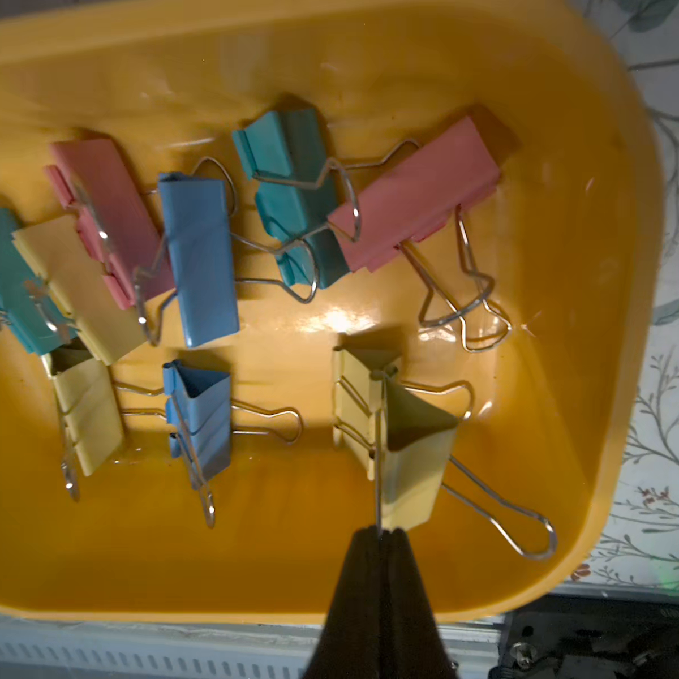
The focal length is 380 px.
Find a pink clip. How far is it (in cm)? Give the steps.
Location: (89, 175)
Edge pixels: (77, 231), (141, 200)
Size in the image = √((141 - 77)² + (231 - 200)²) = 71 px
Physical size ≈ 2.4 cm
Distance = focal length · physical size / size in the image = 380 · 2.4 / 71 = 12.8 cm
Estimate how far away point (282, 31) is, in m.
0.070
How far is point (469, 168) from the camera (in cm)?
11.0
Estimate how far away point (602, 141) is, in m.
0.075
